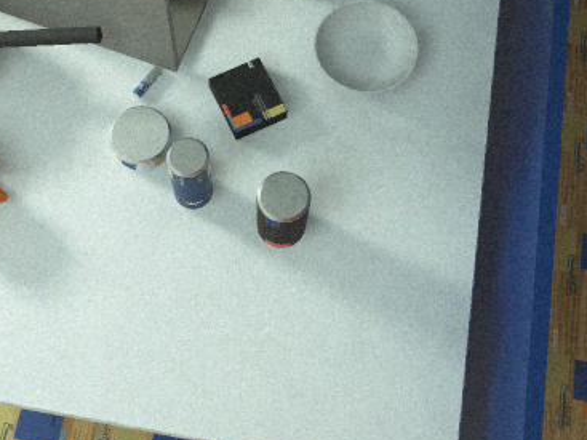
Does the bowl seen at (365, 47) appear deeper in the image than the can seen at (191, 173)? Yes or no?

Yes

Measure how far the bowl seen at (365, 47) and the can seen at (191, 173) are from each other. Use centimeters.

36

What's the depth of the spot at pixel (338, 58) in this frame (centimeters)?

138

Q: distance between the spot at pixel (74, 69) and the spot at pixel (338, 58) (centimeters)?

38

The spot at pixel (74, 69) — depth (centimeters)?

136

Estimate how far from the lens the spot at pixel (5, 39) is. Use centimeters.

126

